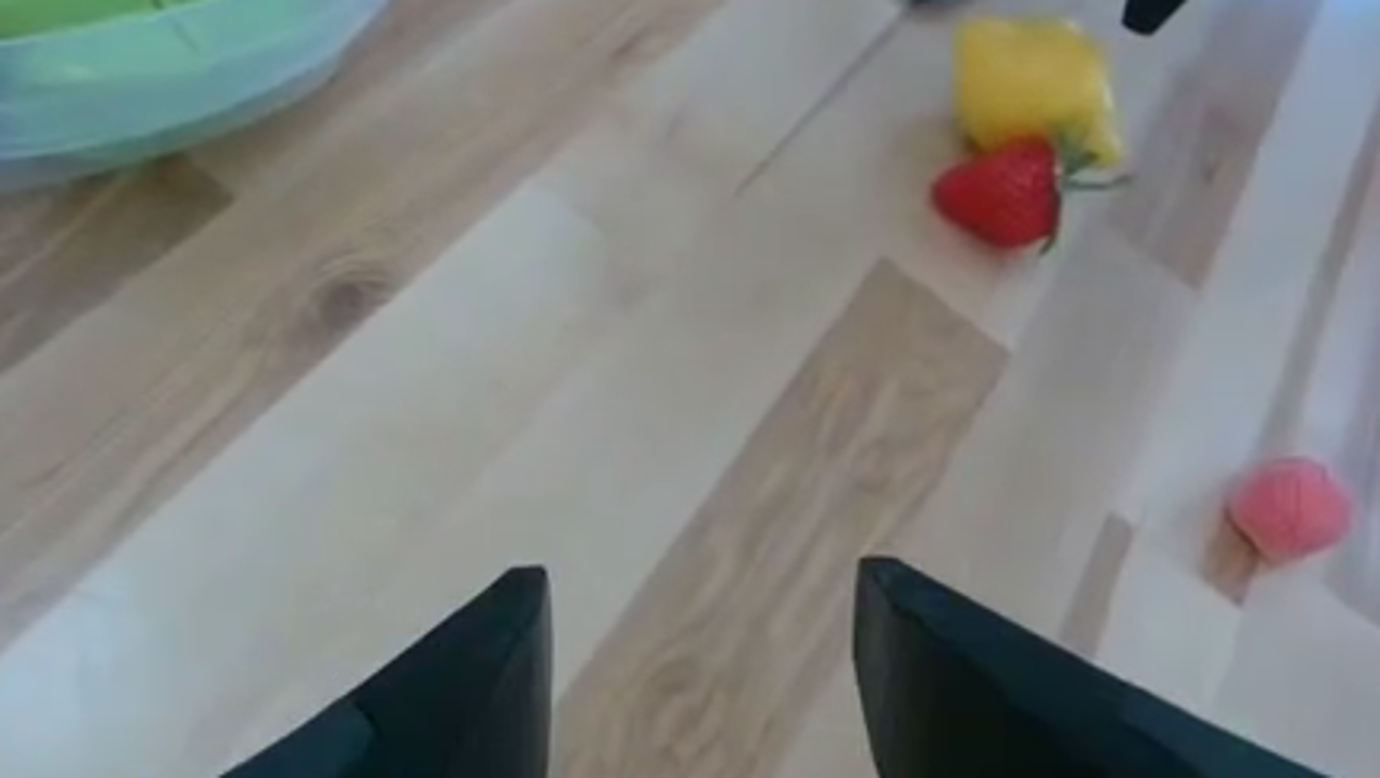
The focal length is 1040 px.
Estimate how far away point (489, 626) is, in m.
0.088
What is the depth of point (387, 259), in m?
0.249
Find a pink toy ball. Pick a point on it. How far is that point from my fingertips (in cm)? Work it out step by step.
Where the fingertips would meet: pixel (698, 609), depth: about 11.0 cm
Pink toy ball: pixel (1289, 502), depth: about 27.5 cm
Ahead = object depth - fingertip depth = 27.5 - 11.0 = 16.5 cm
Right of the fingertips: about 17.4 cm
Down from the fingertips: about 0.1 cm
Total distance = sqrt(ahead^2 + right^2 + down^2) = sqrt(16.5^2 + 17.4^2 + 0.1^2) = 24.0 cm
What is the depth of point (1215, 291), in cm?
33.3
